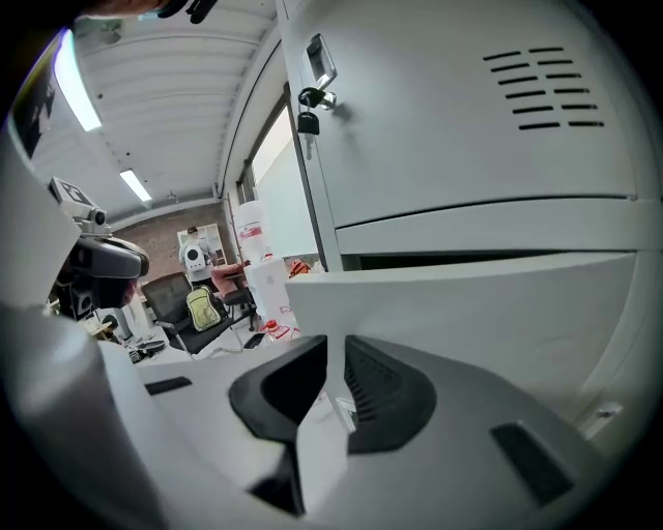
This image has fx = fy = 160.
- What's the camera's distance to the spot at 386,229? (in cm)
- 12.9 centimetres.
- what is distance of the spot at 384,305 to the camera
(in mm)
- 95 millimetres.
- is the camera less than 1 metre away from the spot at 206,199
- Nope.
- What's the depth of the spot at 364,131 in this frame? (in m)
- 0.112 metres.
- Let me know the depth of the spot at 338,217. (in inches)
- 6.6 inches.
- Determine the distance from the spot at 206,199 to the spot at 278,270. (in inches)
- 146.9 inches.
